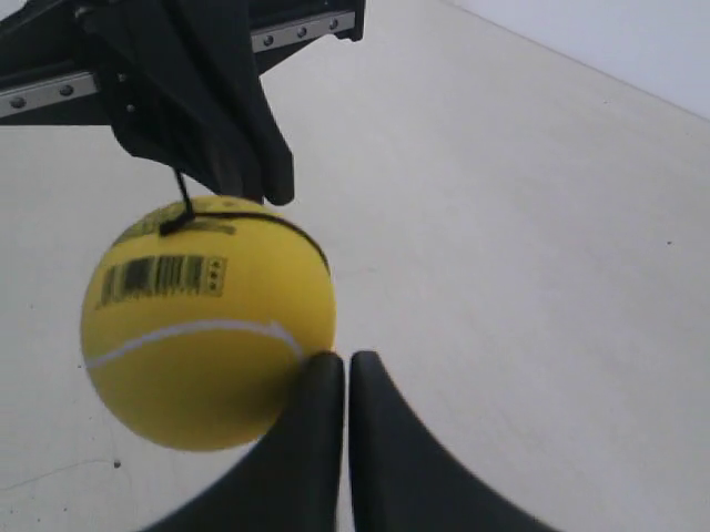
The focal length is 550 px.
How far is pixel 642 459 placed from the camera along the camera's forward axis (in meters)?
0.242

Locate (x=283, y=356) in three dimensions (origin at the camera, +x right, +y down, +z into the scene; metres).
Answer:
(-0.014, 0.022, 0.107)

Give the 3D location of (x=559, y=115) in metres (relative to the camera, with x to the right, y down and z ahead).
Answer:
(0.186, -0.116, 0.498)

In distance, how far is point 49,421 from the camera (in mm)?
303

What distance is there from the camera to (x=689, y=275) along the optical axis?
324mm

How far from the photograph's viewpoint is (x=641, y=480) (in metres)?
0.235

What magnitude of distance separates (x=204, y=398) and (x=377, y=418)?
0.119 feet

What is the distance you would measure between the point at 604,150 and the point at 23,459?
17.54 inches

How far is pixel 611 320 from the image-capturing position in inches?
12.02

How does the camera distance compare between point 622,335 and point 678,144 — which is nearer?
point 622,335

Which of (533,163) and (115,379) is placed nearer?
(115,379)

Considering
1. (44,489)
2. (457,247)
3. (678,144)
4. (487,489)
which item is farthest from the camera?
(678,144)

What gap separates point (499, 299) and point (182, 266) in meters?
0.257

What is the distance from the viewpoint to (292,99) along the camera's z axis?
61.1cm

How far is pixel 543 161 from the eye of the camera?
442 millimetres

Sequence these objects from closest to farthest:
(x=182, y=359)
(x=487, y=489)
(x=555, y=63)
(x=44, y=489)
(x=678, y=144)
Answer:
(x=487, y=489)
(x=182, y=359)
(x=44, y=489)
(x=678, y=144)
(x=555, y=63)

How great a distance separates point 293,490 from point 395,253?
1.027 feet

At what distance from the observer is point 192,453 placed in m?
0.275

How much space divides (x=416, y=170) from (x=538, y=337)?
0.652 feet

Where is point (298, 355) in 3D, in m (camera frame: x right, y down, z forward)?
(-0.011, 0.022, 0.109)

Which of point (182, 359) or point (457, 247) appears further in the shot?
point (457, 247)

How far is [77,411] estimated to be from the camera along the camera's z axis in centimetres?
30.5

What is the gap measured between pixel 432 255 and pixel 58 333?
25.0cm
